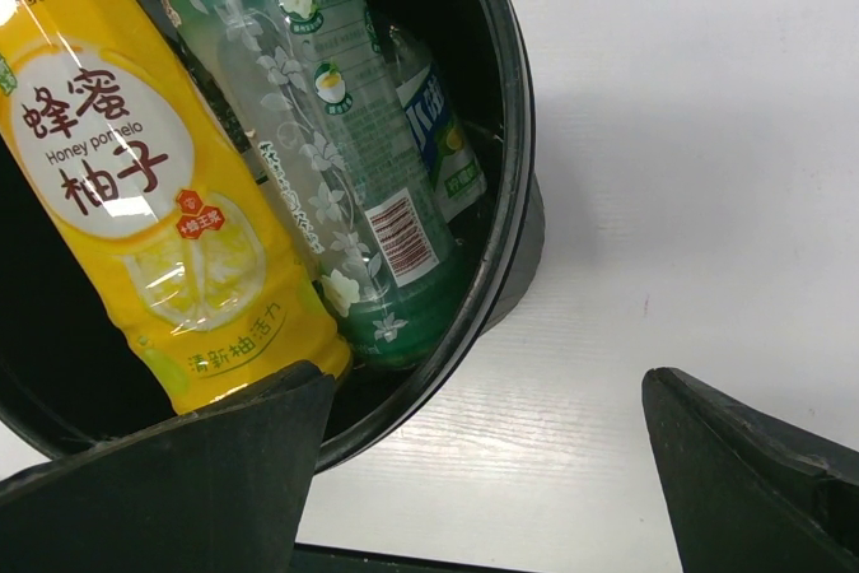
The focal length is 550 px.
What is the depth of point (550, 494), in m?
0.430
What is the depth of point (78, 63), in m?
0.155
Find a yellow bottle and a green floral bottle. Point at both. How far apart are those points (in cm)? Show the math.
Yellow bottle: at (177, 238), depth ≈ 17.0 cm
Green floral bottle: at (289, 51), depth ≈ 17.2 cm
Offset in the image plane ≈ 6.8 cm
Depth offset = 17.2 − 17.0 = 0.2 cm
Total distance = √(offset in the image plane² + depth offset²) = √(6.8² + 0.2²) = 6.8 cm
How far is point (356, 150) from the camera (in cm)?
19.2
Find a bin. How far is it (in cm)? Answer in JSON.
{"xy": [54, 372], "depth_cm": 22.4}
